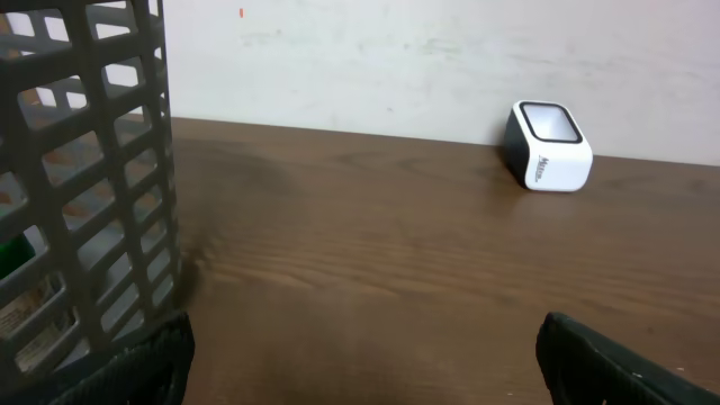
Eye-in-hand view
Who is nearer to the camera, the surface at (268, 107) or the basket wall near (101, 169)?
The basket wall near (101, 169)
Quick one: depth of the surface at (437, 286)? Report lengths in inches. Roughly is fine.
About 13 inches
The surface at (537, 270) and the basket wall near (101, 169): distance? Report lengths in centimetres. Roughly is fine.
About 36 centimetres
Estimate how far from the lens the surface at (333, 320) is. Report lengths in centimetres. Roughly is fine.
About 29 centimetres
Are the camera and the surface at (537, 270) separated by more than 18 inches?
No
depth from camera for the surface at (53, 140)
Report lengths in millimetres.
About 144 millimetres
